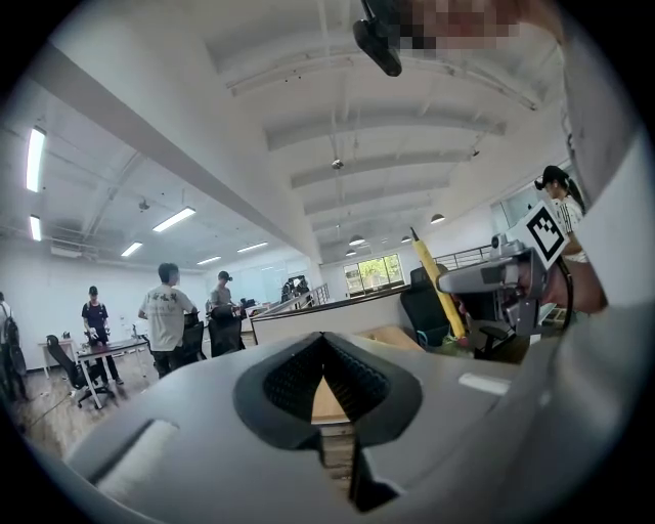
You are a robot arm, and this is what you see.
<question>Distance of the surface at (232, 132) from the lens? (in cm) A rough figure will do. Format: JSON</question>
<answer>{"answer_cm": 121}</answer>
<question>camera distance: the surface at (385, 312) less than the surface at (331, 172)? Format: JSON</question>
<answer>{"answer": true}</answer>
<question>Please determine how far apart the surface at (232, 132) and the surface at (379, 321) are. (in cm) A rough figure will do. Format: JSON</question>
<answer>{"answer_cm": 238}</answer>
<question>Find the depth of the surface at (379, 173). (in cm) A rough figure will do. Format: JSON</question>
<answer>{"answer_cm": 405}</answer>
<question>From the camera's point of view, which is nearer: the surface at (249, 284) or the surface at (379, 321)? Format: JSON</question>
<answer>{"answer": "surface at (379, 321)"}</answer>
